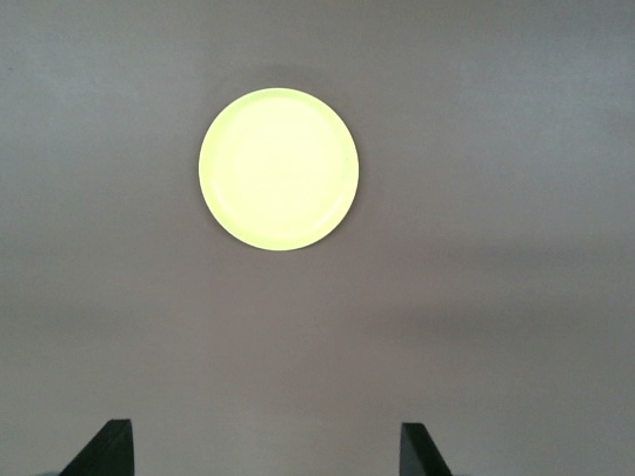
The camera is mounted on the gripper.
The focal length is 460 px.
### tool tip to the yellow plate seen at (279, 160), distance please
[cm] Return JSON.
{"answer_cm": 41.9}

